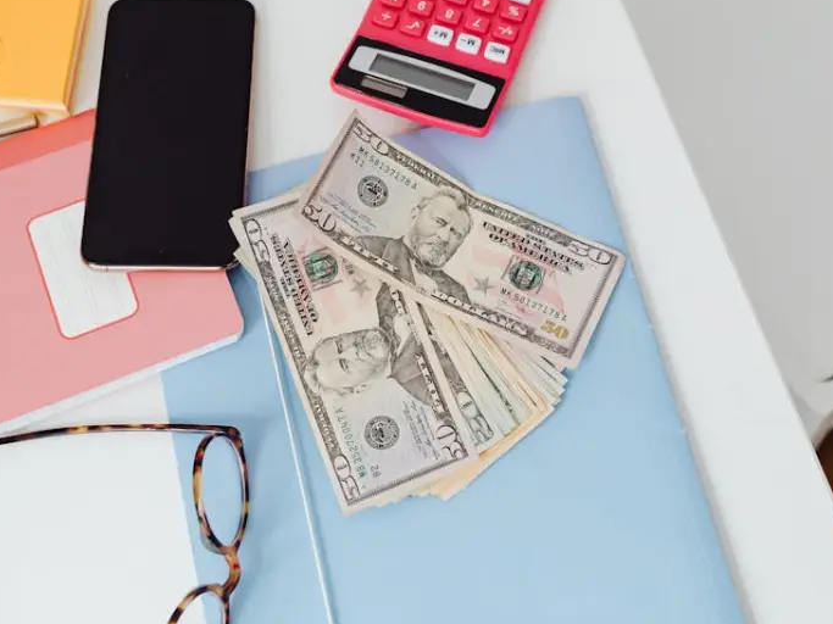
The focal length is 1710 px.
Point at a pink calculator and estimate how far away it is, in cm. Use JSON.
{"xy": [444, 31], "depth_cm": 83.2}
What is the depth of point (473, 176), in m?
0.810
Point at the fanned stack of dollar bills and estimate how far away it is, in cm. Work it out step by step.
Position in the image: (416, 317)
Edge pixels: (305, 185), (522, 436)
Size in the image = √((522 - 305)² + (436 - 185)²) = 332 px
True size ≈ 15.2 cm
Distance from the camera = focal length × true size / size in the image = 1710 × 15.2 / 332 = 78.3 cm
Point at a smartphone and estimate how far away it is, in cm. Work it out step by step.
Position in the image: (171, 134)
Edge pixels: (150, 268), (192, 0)
Size in the image = √((192 - 150)² + (268 - 0)²) = 271 px
True size ≈ 13.0 cm
Distance from the camera = focal length × true size / size in the image = 1710 × 13.0 / 271 = 82.0 cm
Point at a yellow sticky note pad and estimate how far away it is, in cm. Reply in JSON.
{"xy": [5, 37], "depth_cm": 83.5}
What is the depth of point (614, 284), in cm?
78.2
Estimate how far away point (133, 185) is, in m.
0.801
